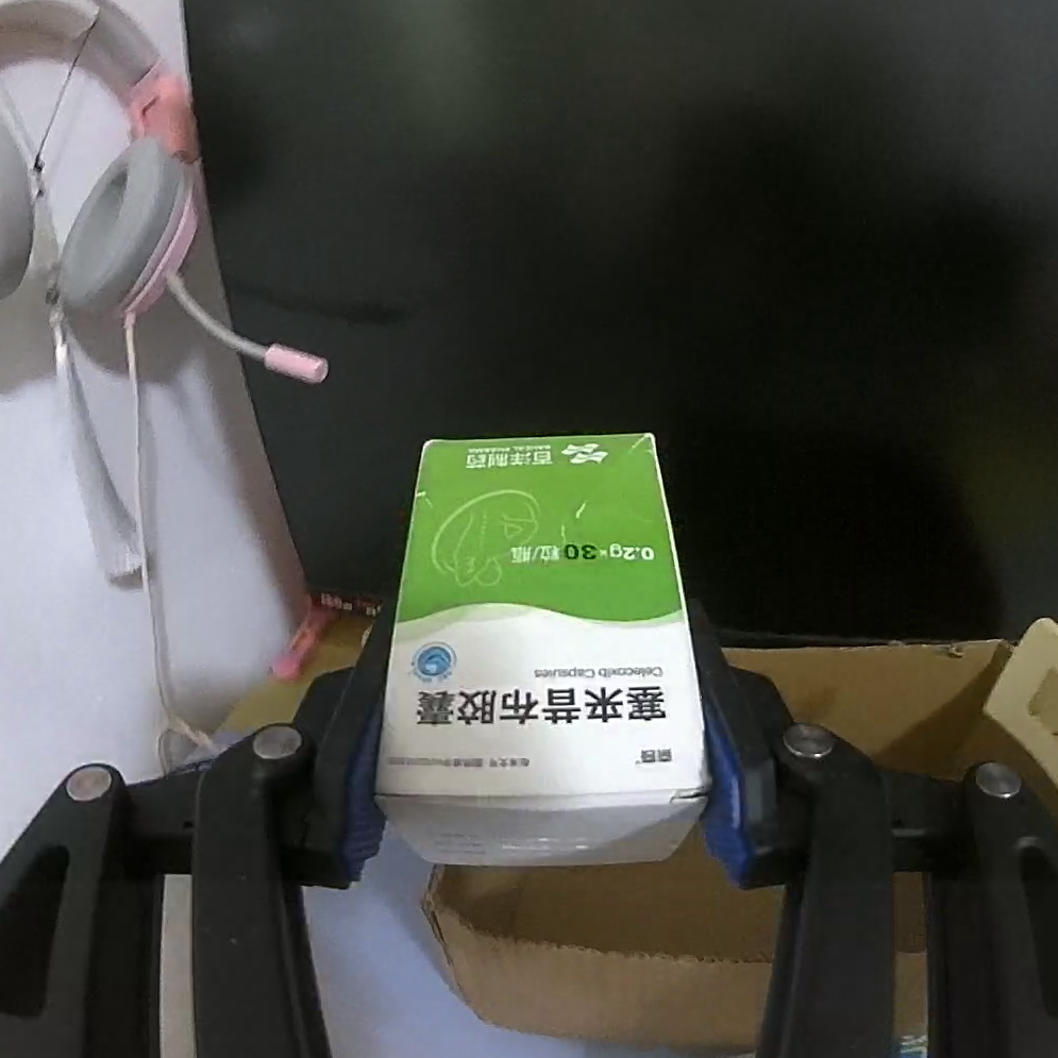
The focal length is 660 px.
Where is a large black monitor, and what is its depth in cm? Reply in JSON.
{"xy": [925, 169], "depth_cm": 17.6}
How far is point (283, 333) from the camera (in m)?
0.28
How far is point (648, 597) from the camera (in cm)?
9.9
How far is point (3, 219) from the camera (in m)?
0.18
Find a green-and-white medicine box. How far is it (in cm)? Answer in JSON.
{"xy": [541, 683], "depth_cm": 8.9}
